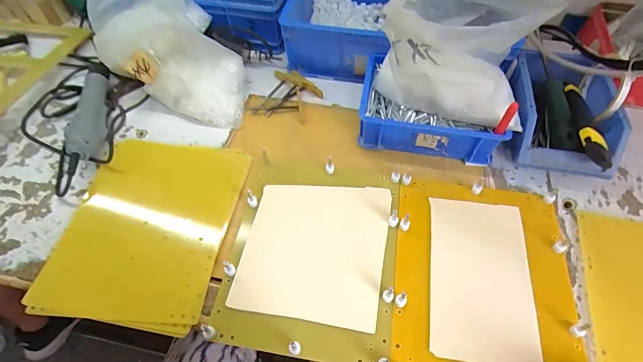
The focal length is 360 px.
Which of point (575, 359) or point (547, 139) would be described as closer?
point (575, 359)

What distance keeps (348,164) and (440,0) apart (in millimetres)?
245

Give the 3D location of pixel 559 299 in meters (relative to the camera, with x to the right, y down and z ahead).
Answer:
(0.263, 0.131, 0.393)

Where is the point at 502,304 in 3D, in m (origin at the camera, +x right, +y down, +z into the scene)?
(0.196, 0.134, 0.385)

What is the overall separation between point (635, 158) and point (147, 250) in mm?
666

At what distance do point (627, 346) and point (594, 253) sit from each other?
101 mm

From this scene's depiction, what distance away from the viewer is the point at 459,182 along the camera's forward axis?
1.604 feet

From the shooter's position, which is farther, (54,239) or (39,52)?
(39,52)

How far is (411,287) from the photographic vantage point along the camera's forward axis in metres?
0.402

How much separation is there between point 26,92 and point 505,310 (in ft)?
2.458

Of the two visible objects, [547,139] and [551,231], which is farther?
[547,139]

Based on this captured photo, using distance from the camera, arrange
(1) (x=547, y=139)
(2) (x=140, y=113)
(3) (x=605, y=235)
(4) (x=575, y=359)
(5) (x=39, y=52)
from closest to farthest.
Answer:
(4) (x=575, y=359) → (3) (x=605, y=235) → (1) (x=547, y=139) → (2) (x=140, y=113) → (5) (x=39, y=52)

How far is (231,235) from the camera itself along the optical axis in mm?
445

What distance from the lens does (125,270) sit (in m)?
0.410

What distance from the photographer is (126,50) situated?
20.02 inches

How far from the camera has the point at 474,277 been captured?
1.329 ft

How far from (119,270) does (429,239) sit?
1.203 feet

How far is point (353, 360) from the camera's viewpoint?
14.31 inches

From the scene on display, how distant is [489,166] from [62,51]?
0.747 meters

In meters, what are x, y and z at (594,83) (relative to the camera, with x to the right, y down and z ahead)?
(0.390, -0.139, 0.508)

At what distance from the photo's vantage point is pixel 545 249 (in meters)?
0.424

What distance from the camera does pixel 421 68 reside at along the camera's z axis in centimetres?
41.7

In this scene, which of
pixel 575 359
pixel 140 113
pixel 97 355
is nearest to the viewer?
pixel 575 359
